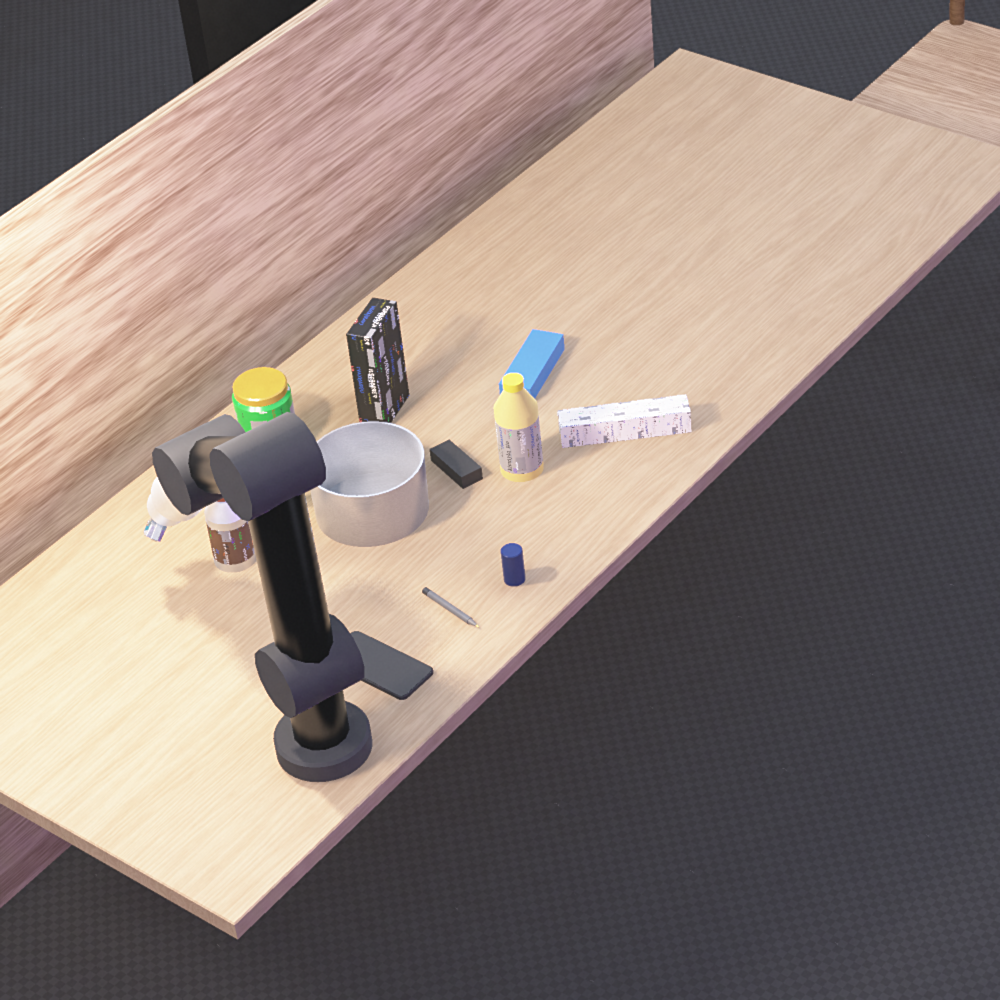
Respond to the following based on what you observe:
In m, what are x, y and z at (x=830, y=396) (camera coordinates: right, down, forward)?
(0.613, -0.192, 5.027)

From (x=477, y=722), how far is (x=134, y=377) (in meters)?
0.85

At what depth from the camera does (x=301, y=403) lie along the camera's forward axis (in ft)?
13.52

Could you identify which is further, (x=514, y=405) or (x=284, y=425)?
(x=514, y=405)

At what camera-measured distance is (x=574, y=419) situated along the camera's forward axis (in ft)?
13.03

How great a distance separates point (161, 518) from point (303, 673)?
376mm

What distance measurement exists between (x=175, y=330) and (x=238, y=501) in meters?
0.89

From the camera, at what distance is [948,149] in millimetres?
4502

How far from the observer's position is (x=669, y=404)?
397.8 centimetres

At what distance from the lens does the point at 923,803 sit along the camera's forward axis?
422.5 centimetres

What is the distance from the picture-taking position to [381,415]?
4.03 metres

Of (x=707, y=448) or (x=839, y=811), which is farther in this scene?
(x=839, y=811)

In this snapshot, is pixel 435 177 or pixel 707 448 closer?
pixel 707 448

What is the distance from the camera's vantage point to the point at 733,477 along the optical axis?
4872 millimetres

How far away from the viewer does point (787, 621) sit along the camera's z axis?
14.992 feet

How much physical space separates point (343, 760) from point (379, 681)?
0.17m

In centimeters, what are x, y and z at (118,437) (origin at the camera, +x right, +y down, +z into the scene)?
(-57.1, -9.4, 405.8)
